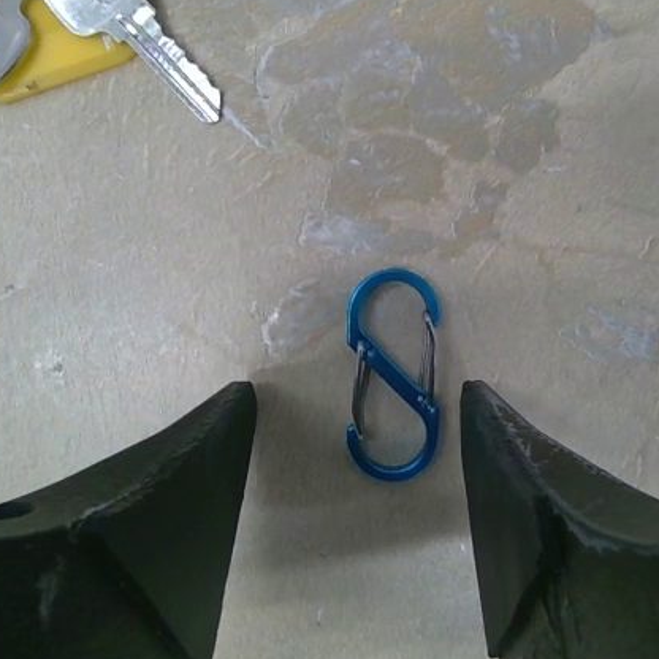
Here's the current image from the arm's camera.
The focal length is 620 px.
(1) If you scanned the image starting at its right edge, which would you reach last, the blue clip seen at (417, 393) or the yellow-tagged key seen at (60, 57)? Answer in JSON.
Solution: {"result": "the yellow-tagged key"}
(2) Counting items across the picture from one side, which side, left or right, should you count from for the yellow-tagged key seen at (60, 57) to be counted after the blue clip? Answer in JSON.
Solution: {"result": "right"}
